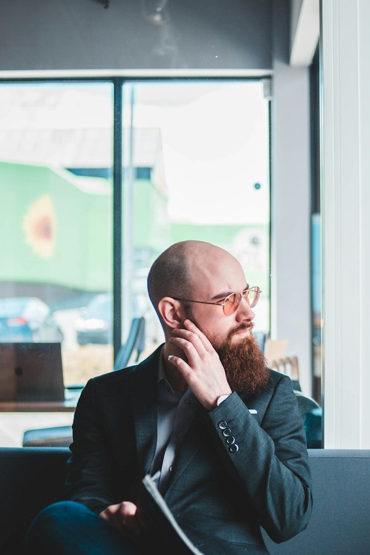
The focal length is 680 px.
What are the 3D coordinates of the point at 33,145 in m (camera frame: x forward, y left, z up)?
(4.63, 0.98, 0.85)

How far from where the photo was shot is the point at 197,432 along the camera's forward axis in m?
1.43

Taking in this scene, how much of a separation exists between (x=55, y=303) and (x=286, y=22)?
7.61ft

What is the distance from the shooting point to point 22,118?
455 centimetres

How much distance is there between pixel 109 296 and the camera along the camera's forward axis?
4.65 meters

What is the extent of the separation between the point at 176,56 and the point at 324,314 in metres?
2.79

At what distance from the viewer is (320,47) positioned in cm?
215

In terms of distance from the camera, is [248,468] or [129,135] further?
[129,135]

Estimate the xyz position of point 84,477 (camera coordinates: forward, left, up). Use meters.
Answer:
(1.47, 0.22, -0.44)

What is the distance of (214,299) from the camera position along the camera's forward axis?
5.01 ft

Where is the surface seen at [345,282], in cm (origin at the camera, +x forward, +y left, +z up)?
(202, -48, -2)

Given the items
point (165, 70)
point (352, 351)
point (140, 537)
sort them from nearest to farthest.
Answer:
point (140, 537), point (352, 351), point (165, 70)

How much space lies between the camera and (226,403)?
1.33 meters

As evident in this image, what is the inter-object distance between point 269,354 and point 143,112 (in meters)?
1.81

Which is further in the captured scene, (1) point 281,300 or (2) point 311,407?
(1) point 281,300

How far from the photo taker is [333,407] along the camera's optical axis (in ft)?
6.56

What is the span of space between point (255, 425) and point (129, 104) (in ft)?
11.8

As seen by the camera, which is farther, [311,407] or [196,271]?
[311,407]

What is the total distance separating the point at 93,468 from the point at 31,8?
347 centimetres

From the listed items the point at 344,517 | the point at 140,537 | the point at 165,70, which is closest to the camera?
the point at 140,537

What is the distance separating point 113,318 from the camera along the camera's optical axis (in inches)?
182

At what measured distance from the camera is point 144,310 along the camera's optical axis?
14.9 ft

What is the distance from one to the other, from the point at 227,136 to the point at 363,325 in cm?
284
